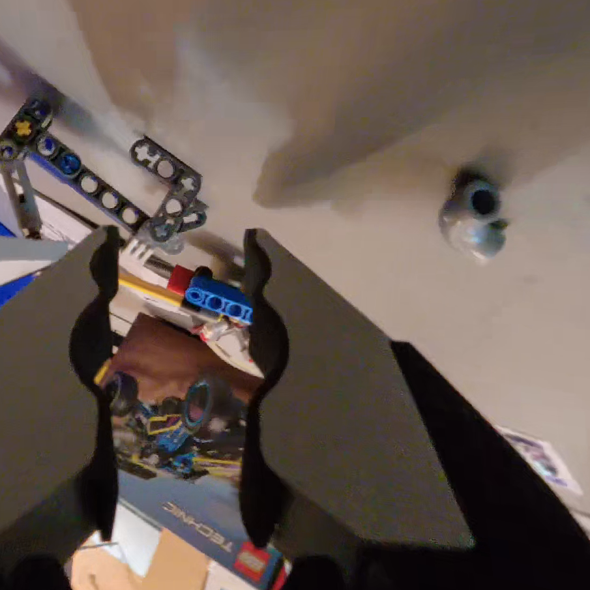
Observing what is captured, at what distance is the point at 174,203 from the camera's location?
17.6 cm

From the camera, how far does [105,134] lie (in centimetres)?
15.5

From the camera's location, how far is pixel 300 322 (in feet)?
0.335

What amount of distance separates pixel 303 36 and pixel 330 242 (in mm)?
74

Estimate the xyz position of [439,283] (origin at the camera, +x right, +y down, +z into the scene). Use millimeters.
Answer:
(36, -4, 152)

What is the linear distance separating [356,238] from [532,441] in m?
0.156

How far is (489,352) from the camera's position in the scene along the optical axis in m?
0.183

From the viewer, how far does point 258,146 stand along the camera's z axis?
0.126 meters

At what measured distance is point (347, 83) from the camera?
9.6 centimetres

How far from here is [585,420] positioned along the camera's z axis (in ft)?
0.665

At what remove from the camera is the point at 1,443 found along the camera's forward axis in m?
0.068

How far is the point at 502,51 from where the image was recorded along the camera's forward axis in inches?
3.12

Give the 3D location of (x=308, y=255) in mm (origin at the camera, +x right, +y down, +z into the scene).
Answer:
(2, -13, 174)

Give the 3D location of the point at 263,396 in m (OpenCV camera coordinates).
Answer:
(-0.006, 0.016, 0.085)
